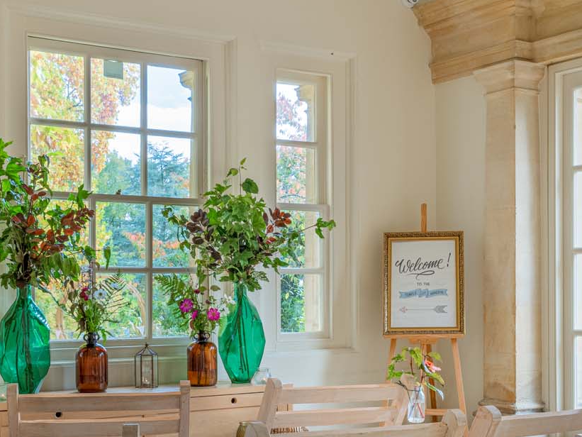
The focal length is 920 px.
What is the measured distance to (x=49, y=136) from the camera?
601 centimetres

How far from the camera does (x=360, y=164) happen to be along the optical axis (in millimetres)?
7076

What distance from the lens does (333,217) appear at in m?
6.98

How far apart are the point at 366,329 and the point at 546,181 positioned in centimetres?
172

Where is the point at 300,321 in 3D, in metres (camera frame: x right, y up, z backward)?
(0.08, -0.77, -6.84)

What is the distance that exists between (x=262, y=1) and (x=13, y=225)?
2552 mm

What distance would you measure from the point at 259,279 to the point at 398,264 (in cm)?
112

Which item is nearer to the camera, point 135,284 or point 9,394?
point 9,394

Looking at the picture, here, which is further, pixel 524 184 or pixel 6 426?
pixel 524 184

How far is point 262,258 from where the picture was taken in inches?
235

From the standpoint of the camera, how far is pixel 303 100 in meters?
7.06

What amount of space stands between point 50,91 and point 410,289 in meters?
2.88

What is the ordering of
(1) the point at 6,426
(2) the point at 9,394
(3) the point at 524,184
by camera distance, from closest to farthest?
1. (2) the point at 9,394
2. (1) the point at 6,426
3. (3) the point at 524,184

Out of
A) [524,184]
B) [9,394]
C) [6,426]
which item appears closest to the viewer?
[9,394]

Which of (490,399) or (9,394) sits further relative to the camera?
(490,399)

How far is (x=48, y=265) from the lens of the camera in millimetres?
5367

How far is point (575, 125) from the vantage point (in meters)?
6.58

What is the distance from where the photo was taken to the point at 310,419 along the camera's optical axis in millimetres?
2678

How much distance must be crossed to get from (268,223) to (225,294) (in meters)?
0.63

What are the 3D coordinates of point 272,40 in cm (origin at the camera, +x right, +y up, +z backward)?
(-13, 125, -678)

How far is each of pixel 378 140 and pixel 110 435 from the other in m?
4.46

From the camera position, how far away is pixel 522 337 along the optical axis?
6.58m

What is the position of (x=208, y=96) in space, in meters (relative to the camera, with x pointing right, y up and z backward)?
(-0.56, 0.83, -6.50)
